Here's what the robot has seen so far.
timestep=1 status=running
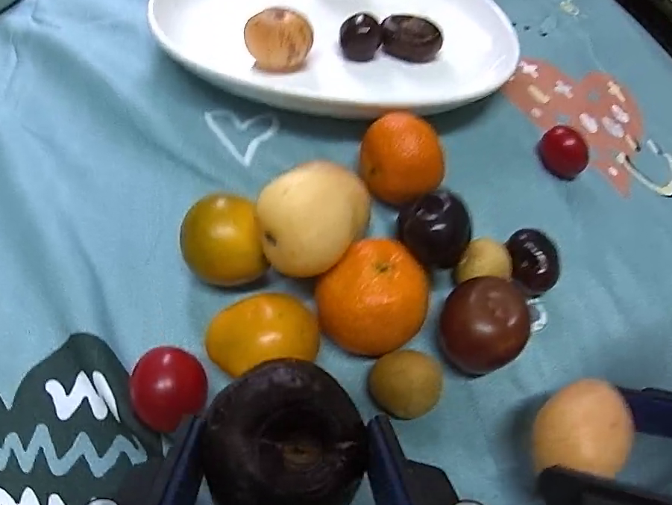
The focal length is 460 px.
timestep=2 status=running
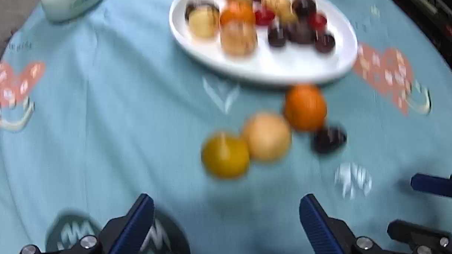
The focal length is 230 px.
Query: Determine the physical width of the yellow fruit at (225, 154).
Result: 0.037 m.
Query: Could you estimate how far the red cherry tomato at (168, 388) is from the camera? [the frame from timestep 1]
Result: 0.159 m.
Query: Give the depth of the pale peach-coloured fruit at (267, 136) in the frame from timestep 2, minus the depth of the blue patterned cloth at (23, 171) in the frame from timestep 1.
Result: -0.035 m.
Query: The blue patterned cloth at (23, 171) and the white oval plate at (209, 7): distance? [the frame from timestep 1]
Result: 0.181 m.
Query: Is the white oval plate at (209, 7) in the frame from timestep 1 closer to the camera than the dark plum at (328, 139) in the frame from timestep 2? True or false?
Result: False.
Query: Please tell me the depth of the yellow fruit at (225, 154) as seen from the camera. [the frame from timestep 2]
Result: 0.175 m.
